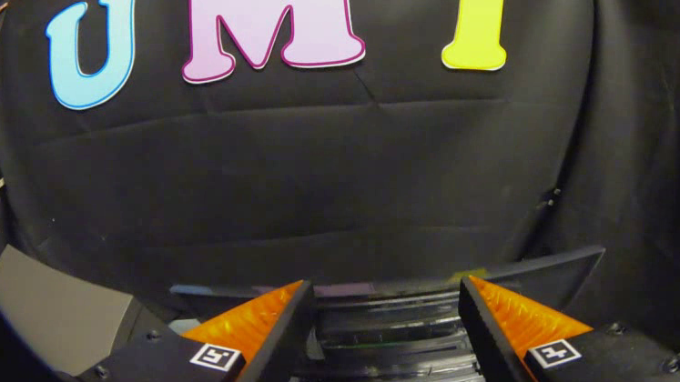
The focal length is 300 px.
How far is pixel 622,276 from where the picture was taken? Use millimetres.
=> Pixel 622,276 sits about 551 mm away.
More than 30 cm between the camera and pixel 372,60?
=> yes
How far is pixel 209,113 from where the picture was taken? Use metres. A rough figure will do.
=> It's 0.58 m away.
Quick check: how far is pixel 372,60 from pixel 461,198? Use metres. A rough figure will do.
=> Estimated: 0.47 m.
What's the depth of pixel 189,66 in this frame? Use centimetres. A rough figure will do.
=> Pixel 189,66 sits about 52 cm away.
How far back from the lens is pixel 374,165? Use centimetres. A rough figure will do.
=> It's about 68 cm away.
